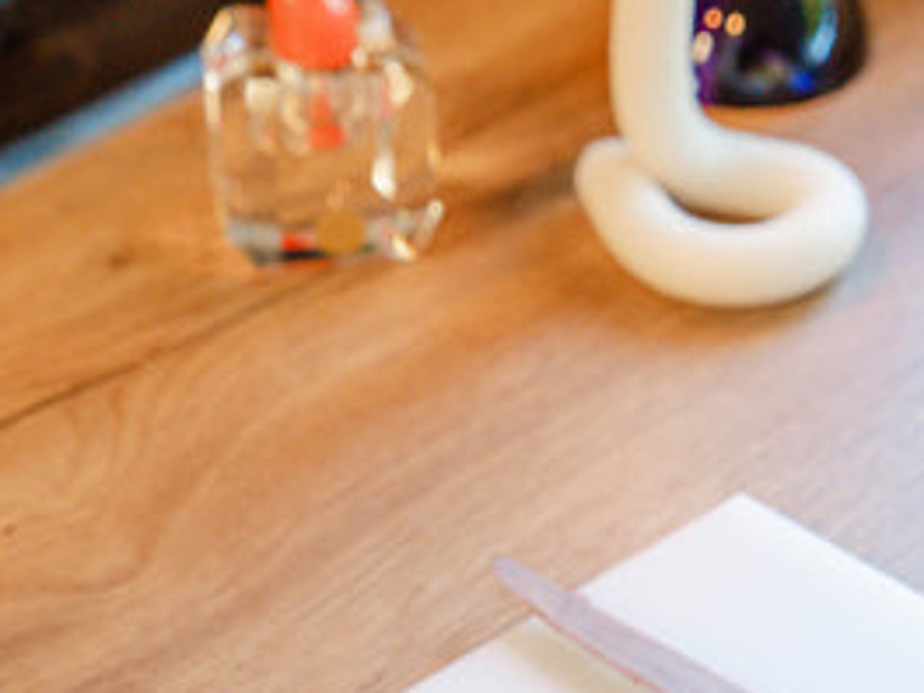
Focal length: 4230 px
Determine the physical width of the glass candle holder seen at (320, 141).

0.08 meters

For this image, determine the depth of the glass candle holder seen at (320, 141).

1.29 meters

